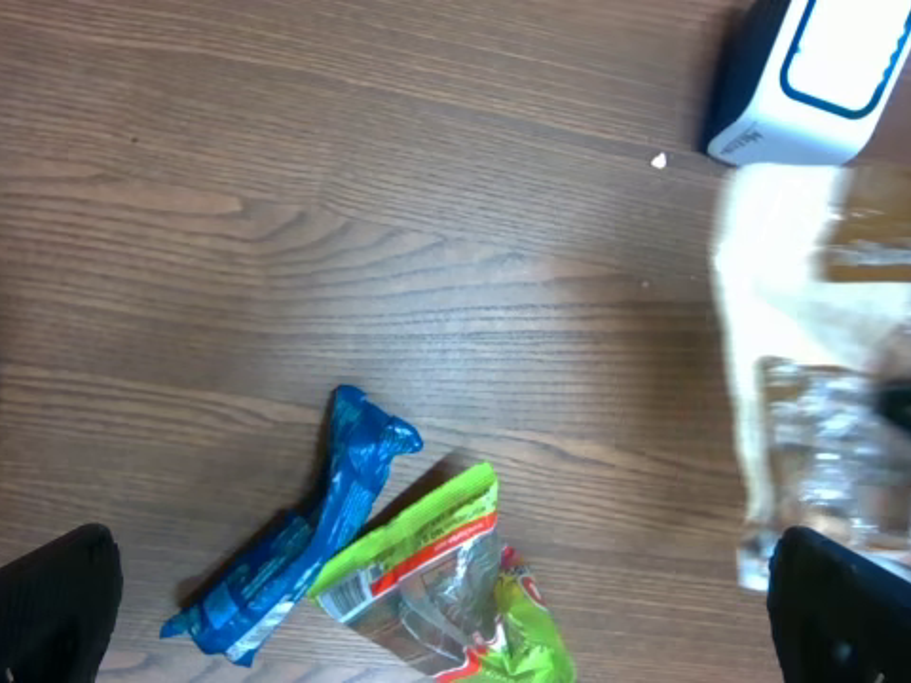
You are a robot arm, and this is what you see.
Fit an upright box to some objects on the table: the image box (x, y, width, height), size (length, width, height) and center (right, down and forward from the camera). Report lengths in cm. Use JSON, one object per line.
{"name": "blue candy wrapper", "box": [159, 385, 264, 281], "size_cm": [17.4, 5.5, 4.9], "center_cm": [-9.4, 11.1, 36.0]}

